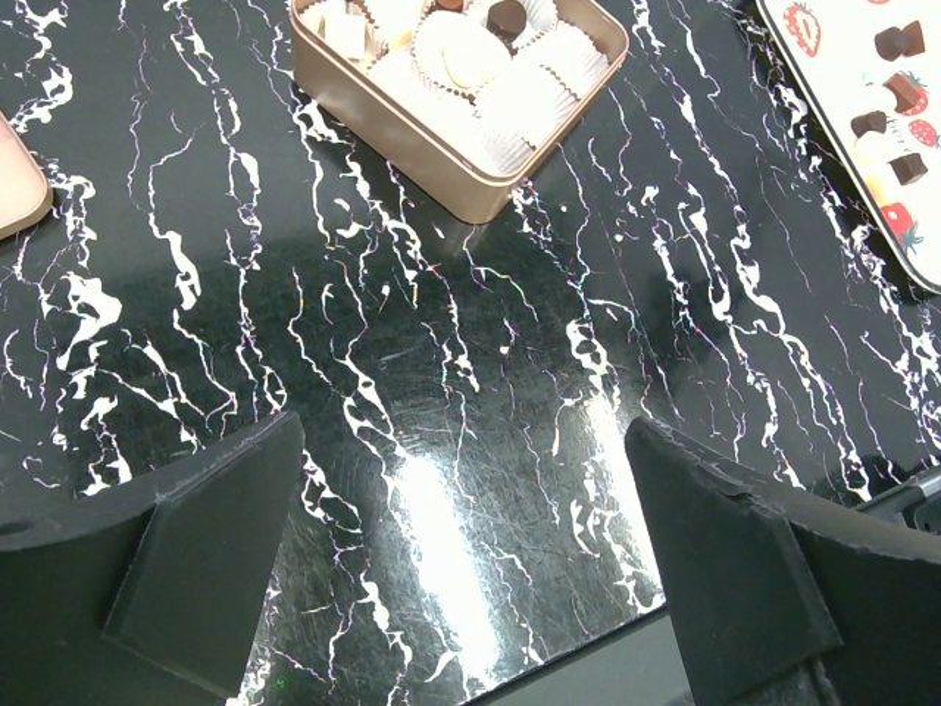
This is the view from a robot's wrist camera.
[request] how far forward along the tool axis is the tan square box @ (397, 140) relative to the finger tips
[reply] 27.6 centimeters
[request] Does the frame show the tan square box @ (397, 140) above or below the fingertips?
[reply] above
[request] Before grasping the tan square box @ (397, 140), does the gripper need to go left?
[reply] yes
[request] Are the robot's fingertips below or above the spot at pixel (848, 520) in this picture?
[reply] above
